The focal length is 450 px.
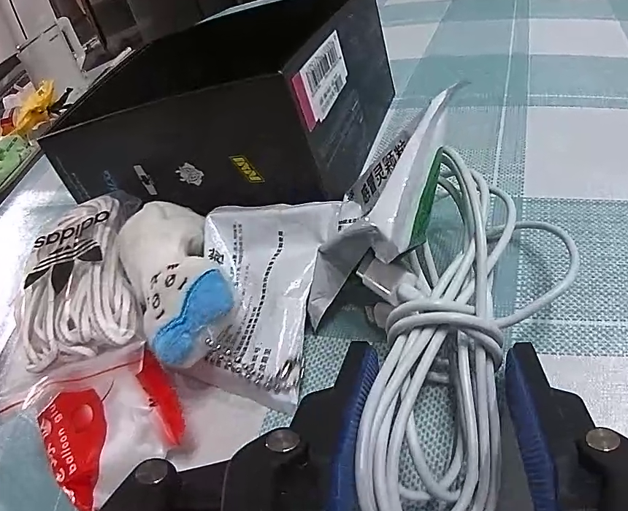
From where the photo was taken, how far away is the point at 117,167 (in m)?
0.213

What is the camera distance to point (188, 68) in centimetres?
29.1

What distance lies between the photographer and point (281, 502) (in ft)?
0.228

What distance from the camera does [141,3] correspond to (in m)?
2.119

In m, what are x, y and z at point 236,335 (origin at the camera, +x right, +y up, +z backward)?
(-0.027, -0.027, -0.152)

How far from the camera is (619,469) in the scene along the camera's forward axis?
0.056m

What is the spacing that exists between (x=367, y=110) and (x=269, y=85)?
0.084m

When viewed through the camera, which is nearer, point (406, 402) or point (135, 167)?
point (406, 402)

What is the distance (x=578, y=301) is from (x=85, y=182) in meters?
0.250

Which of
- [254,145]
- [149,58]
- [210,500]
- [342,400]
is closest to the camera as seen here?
[210,500]

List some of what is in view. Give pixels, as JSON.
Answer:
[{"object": "coiled cable", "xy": [445, 323]}]

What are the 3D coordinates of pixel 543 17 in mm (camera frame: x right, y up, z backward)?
(174, 197, -292)

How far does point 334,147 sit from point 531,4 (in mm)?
284

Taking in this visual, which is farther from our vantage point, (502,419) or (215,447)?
(215,447)

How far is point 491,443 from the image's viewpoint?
10.4 centimetres

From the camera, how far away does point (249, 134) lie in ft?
0.553

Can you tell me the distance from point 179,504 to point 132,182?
178 millimetres

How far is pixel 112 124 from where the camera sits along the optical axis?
190mm
